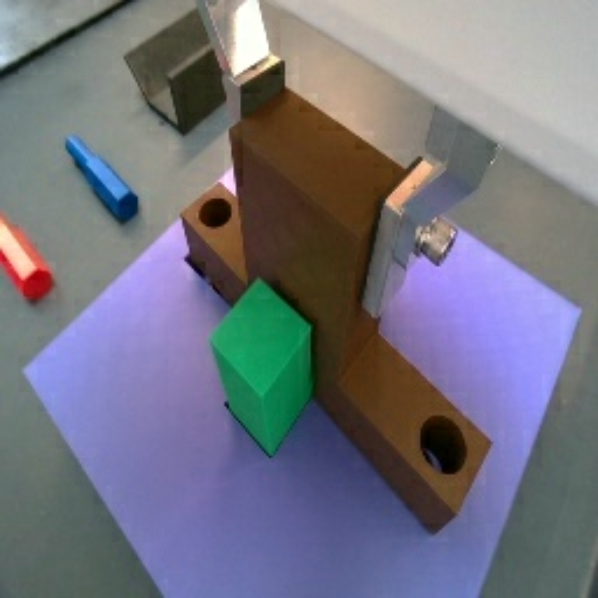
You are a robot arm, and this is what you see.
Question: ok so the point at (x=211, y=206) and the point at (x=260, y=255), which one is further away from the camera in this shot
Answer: point at (x=211, y=206)

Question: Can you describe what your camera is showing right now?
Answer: My metal gripper fingers are at either side of a brown block with holes in its base, which is over a purple square on a grey surface with a few coloured pieces around it.

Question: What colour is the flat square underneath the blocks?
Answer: Light purple.

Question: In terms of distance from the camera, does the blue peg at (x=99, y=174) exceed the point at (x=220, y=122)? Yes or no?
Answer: no

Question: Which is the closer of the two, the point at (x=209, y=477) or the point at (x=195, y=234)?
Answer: point at (x=209, y=477)

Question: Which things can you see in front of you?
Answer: I can see a brown block with two holes, a green block, a blue peg, a red peg, a grey channel-shaped piece and a purple square.

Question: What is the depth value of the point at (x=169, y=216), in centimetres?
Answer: 32.8

